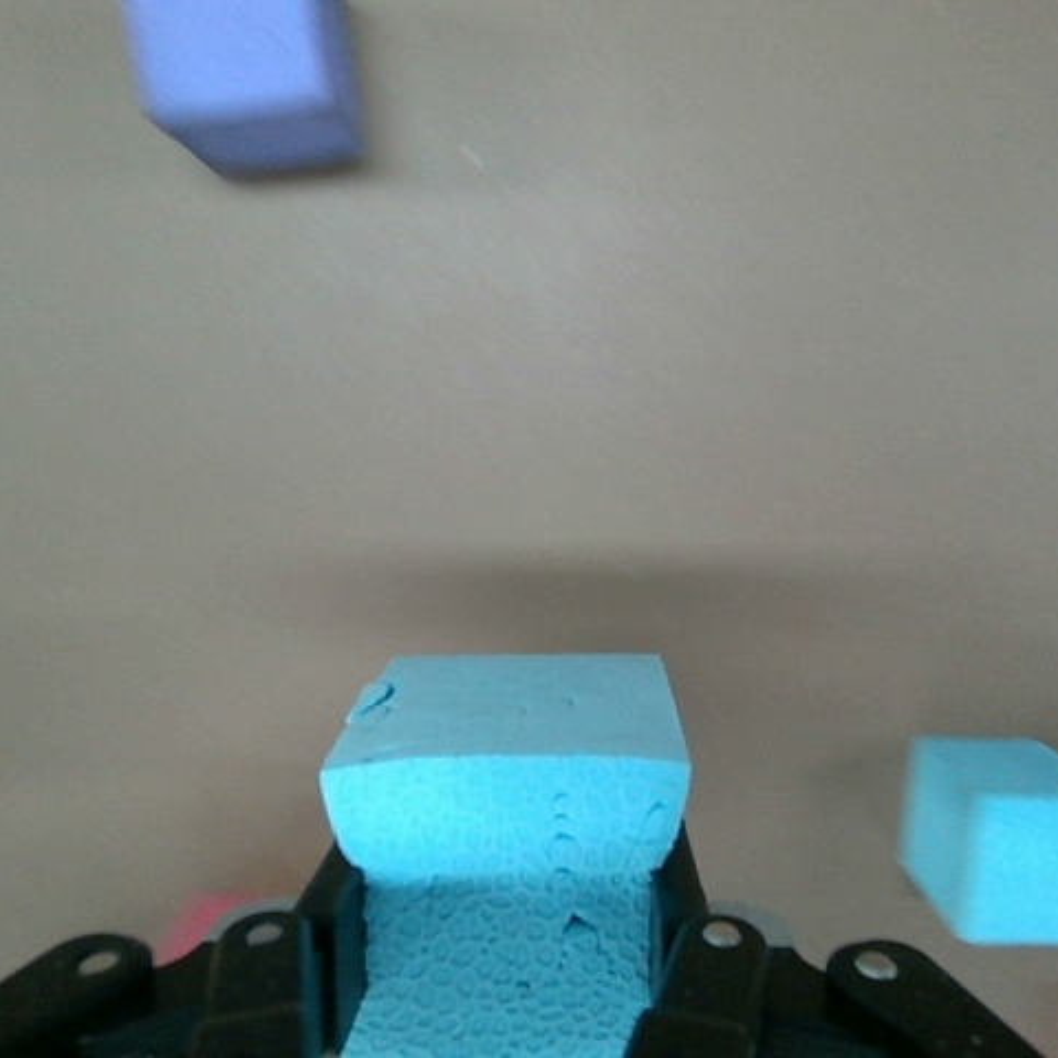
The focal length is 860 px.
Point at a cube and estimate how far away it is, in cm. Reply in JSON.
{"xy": [1010, 834], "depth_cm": 32.8}
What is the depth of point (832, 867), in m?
0.390
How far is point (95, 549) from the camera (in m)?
0.353
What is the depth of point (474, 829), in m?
0.135
